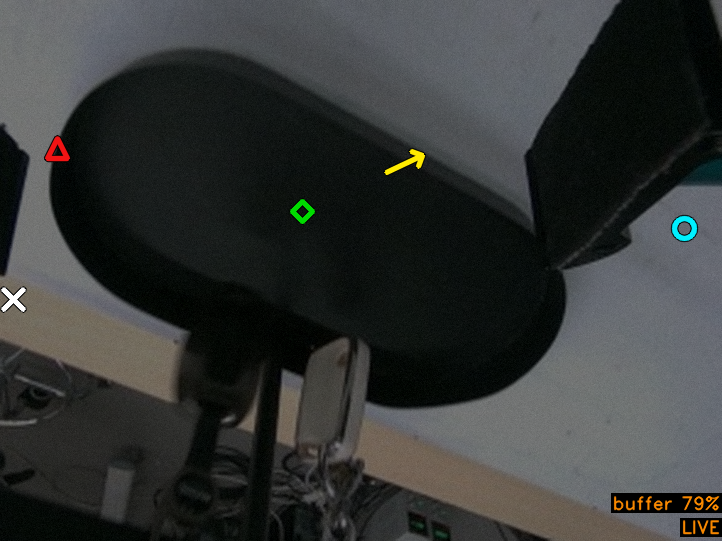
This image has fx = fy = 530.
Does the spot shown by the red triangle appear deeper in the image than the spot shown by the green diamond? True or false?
false
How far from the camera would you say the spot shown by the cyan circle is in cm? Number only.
31.1
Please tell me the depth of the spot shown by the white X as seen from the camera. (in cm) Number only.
35.9
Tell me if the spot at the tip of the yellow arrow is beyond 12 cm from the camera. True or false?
true
